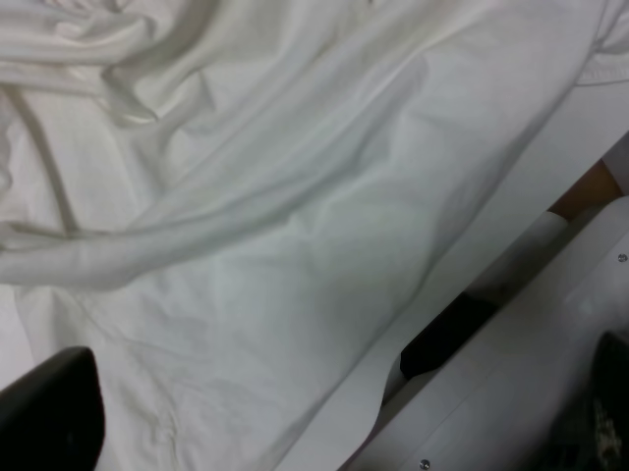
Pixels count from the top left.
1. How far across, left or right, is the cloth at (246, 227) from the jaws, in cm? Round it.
4 left
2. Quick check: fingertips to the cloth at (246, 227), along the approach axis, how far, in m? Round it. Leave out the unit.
0.20
